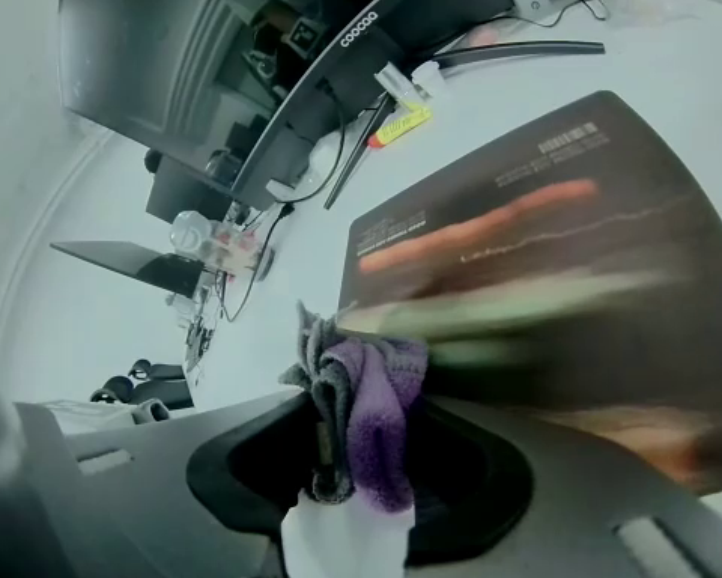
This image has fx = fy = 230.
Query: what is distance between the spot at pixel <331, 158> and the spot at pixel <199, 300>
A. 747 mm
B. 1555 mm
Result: B
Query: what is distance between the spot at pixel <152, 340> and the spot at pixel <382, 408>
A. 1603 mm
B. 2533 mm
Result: B
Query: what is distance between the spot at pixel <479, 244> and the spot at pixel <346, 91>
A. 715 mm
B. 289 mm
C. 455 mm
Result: B
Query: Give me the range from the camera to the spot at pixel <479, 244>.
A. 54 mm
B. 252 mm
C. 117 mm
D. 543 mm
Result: C
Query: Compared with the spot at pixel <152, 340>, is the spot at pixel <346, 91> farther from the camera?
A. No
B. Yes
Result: A
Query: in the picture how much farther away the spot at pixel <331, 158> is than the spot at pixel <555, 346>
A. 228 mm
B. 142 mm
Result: A
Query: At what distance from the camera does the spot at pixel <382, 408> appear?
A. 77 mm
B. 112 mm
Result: A
